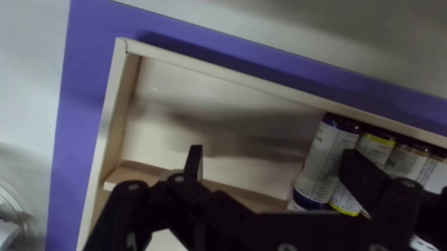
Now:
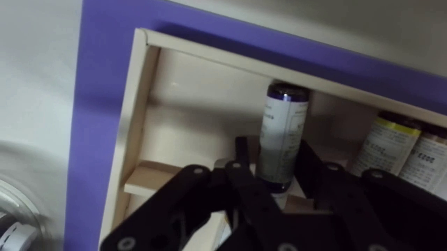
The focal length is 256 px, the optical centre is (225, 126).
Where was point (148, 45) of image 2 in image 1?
[128, 53]
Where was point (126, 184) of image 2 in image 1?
[106, 183]
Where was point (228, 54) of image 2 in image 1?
[203, 63]
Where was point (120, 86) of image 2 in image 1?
[103, 90]
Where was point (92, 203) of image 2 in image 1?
[74, 202]
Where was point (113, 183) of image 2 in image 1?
[93, 182]
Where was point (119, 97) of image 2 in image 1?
[102, 100]
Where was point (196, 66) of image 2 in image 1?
[176, 73]
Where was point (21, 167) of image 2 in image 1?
[5, 166]
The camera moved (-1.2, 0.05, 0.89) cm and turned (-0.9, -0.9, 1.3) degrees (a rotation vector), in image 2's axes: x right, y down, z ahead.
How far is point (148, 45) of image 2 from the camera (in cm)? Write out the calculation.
Match in image 1: (128, 53)
Lens distortion: small
With the camera's turn undone = (128, 53) rotated by (0.9, 0.9, -1.3) degrees = (130, 51)
Parallax in x = 130 − 148 = -18 px
Pixels from centre = 130 − 225 = -95 px
Depth = (focal length × move right − pixels from centre × move ahead) ÷ parallax = (256 × (-1.2) − (-95) × 0.89) ÷ (-18) = (-307.2 − (-84.55)) ÷ (-18) = -222.65 ÷ (-18) = 12.4 cm
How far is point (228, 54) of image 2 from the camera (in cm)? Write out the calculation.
Match in image 1: (203, 63)
Lens distortion: small
With the camera's turn undone = (203, 63) rotated by (0.9, 0.9, -1.3) degrees = (205, 59)
Parallax in x = 205 − 228 = -23 px
Pixels from centre = 205 − 225 = -20 px
Depth = (focal length × move right − pixels from centre × move ahead) ÷ parallax = (256 × (-1.2) − (-20) × 0.89) ÷ (-23) = (-307.2 − (-17.8)) ÷ (-23) = -289.4 ÷ (-23) = 12.6 cm
